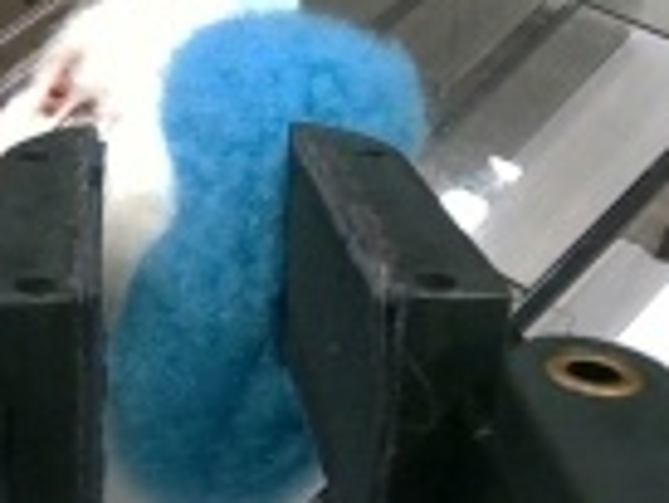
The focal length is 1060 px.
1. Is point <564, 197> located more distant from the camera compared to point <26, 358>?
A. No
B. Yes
B
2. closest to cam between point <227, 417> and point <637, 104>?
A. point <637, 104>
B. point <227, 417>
B
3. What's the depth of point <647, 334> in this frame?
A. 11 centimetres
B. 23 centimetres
B
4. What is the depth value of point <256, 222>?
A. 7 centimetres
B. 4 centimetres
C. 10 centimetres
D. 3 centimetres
C
